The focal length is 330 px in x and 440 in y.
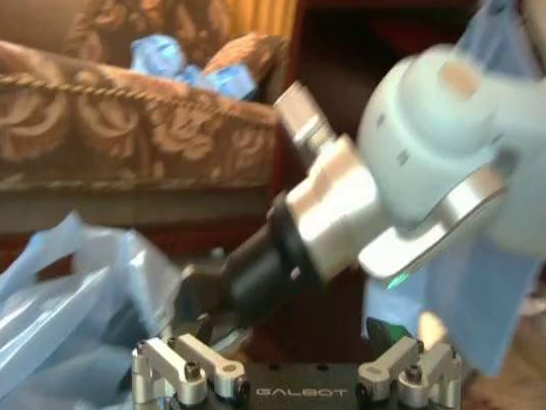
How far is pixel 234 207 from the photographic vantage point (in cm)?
123.3

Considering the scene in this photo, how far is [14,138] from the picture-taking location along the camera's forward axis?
2.186 ft

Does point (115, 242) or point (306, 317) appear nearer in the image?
point (115, 242)

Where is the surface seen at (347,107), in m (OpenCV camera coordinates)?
(0.156, -0.154, 0.697)

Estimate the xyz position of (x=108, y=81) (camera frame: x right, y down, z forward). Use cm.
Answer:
(-39.7, -22.2, 80.1)

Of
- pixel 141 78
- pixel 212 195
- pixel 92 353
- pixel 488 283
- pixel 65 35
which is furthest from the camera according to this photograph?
pixel 65 35

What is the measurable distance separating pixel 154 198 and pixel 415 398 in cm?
96.5

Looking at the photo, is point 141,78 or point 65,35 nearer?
point 141,78

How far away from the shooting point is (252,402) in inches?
4.90

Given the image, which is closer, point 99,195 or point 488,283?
point 488,283

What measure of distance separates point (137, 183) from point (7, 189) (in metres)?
0.265

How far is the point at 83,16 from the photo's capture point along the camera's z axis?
4.231 ft

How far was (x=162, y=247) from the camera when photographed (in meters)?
1.018

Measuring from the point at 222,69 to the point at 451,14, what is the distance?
3.096 ft

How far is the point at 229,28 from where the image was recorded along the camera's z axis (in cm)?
177.8

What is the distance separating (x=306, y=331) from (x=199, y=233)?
524 millimetres

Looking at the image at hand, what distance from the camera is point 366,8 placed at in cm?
65.9

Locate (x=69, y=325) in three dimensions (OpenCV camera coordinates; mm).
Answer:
(-217, 96, 349)

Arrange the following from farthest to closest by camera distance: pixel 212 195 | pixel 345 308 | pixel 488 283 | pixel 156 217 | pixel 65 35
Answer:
pixel 65 35 > pixel 212 195 > pixel 156 217 > pixel 345 308 > pixel 488 283

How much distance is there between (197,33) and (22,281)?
4.728 ft

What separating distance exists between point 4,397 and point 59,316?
0.066 m

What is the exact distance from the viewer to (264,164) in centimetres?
116.7

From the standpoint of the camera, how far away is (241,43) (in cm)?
150.5
